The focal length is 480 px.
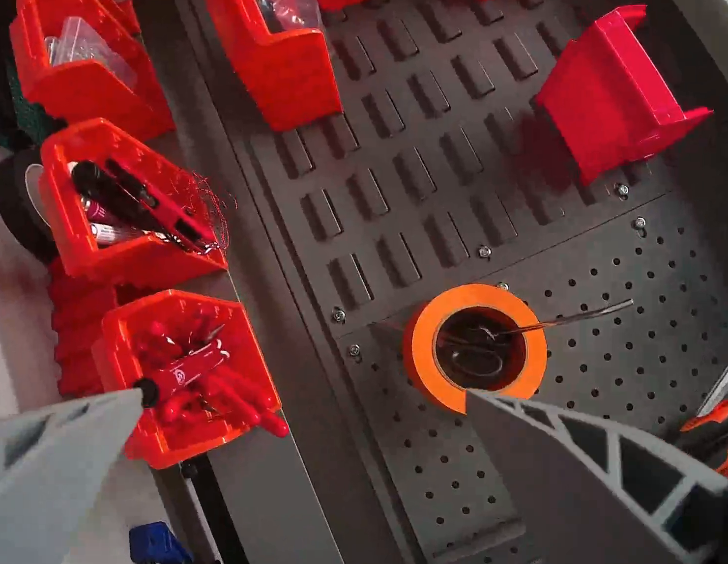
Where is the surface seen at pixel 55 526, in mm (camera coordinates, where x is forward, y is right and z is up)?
(74, -54, -44)

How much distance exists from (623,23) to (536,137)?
143mm

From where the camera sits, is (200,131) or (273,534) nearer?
(273,534)

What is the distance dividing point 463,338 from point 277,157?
25.9cm

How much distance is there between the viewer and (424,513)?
44.0cm

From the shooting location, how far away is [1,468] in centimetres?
6.4

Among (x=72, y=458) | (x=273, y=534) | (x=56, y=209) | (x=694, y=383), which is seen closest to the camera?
(x=72, y=458)

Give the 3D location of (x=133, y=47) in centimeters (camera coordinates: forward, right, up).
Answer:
(44.4, -23.2, 24.1)

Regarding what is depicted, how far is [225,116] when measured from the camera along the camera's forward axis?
49.9 cm

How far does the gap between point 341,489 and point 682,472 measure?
430 mm

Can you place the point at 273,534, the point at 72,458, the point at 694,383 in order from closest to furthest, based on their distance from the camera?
the point at 72,458 → the point at 273,534 → the point at 694,383

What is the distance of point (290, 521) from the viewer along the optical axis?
16.20 inches

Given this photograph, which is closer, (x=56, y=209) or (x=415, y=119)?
(x=56, y=209)

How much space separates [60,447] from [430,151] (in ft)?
1.501

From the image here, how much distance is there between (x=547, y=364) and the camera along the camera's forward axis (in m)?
0.454

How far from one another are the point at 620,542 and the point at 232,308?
376 mm

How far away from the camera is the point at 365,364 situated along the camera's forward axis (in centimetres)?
46.1

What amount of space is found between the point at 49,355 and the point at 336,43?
0.423 m

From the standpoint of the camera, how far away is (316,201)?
1.565 ft

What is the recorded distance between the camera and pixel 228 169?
19.39 inches

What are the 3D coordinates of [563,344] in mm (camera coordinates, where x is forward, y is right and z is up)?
(457, 187, -59)

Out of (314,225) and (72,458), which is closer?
(72,458)

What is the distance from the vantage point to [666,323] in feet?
1.494
